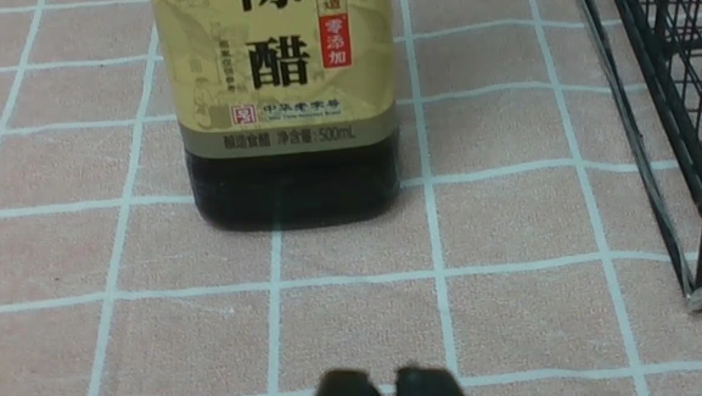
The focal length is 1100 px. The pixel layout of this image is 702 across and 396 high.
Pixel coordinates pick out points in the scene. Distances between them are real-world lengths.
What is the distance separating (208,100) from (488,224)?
93 millimetres

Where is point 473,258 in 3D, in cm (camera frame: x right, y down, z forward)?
(3.5, 1.7, 31.5)

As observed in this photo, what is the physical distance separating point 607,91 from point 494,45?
4.7 centimetres

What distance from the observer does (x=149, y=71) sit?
39.8cm

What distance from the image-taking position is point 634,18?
1.217 feet

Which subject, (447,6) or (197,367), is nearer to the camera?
(197,367)

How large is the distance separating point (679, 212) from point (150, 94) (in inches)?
7.26

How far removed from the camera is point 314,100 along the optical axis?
29.0 centimetres

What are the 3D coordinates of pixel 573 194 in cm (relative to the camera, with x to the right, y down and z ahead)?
(6.8, -0.1, 33.2)

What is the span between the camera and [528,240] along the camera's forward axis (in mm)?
319

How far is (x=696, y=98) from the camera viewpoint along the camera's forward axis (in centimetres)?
35.0

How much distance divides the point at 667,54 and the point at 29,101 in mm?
217

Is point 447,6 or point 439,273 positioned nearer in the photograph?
point 439,273

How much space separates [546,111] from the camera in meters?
0.364

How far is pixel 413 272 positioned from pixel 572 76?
10.8 cm

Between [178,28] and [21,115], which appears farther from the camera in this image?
[21,115]

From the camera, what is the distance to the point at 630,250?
314 millimetres

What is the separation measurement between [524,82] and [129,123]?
0.136 meters

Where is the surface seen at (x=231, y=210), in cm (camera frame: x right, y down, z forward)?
(-3.5, 0.4, 31.9)

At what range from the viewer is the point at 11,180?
1.164ft

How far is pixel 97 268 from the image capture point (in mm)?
321
